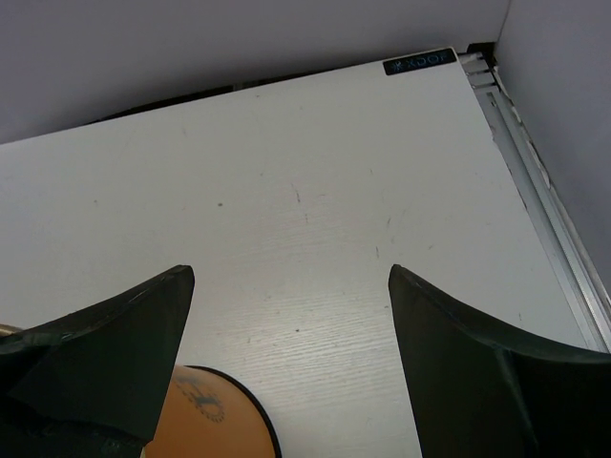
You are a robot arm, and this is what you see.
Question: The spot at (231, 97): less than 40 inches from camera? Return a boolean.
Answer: true

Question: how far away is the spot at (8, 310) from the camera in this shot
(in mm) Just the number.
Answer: 513

